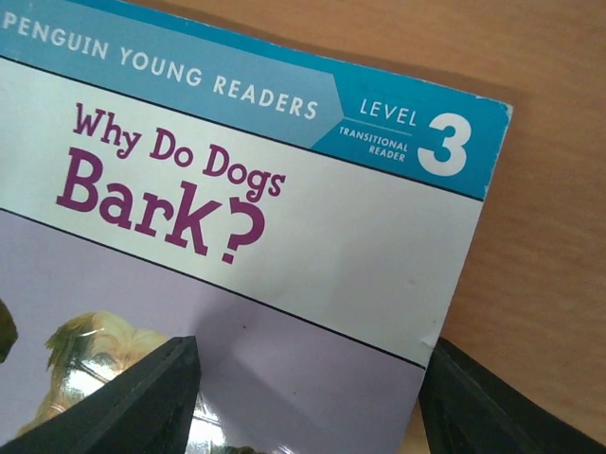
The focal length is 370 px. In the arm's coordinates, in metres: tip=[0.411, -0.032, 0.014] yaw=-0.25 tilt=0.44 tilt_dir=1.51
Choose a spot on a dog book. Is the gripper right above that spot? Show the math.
Dog book: at (261, 199)
Spot straight below the gripper: (307, 357)
Offset right in the image ≈ -0.012 m
Offset up in the image ≈ 0.040 m
Image right, in the arm's axes = (cos(yaw), sin(yaw)) = (cos(-0.25), sin(-0.25)) = (0.969, -0.247)
Image up, in the arm's axes = (-sin(yaw), cos(yaw)) = (0.247, 0.969)
Move = offset right × image right + offset up × image up = -0.012 × (0.969, -0.247) + 0.040 × (0.247, 0.969) = (-0.002, 0.042) m
Goal = tip + move = (0.411, -0.032) + (-0.002, 0.042) = (0.409, 0.010) m
Distance to move = √((-0.002)² + 0.042²) = 0.042 m
Lined up (within 0.02 m)? 0.042 ≥ 0.02, so no
